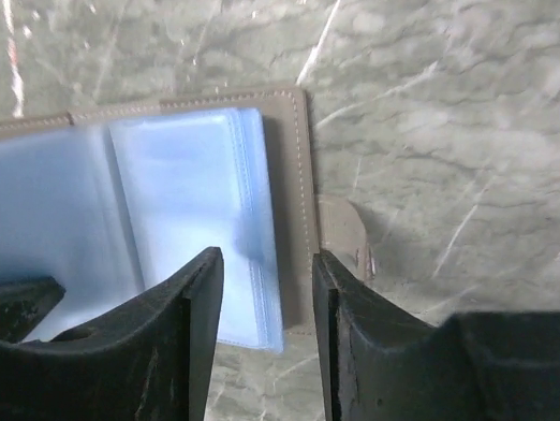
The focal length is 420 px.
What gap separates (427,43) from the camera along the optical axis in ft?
0.446

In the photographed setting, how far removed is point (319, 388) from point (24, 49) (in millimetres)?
197

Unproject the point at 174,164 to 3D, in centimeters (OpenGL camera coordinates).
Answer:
(-4.1, 1.8, -16.5)

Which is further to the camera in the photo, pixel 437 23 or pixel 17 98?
pixel 17 98

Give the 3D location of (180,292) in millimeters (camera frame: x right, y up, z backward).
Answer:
(-24, -20, -101)

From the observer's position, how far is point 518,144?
0.137 m

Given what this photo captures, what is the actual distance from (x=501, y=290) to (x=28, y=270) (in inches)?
7.20

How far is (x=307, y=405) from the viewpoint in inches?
7.62

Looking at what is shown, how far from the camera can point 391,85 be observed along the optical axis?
14.3 centimetres

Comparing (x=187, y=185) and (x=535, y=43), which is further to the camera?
(x=187, y=185)

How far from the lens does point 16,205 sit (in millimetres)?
162

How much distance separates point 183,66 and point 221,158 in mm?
41

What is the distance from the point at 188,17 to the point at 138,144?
0.052 meters

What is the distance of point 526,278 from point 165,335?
0.129 metres

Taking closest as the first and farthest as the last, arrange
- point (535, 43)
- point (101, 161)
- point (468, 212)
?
1. point (535, 43)
2. point (468, 212)
3. point (101, 161)

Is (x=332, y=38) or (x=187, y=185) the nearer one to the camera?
(x=332, y=38)

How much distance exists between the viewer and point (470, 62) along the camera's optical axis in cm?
13.4

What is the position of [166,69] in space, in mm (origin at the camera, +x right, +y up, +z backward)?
(-44, 55, -165)

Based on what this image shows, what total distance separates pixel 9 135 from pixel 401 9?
18.2 centimetres

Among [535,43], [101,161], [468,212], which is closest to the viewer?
[535,43]

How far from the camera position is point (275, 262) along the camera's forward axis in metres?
0.162

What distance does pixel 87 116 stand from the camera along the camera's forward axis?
182mm

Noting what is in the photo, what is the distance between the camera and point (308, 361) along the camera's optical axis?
7.33 inches
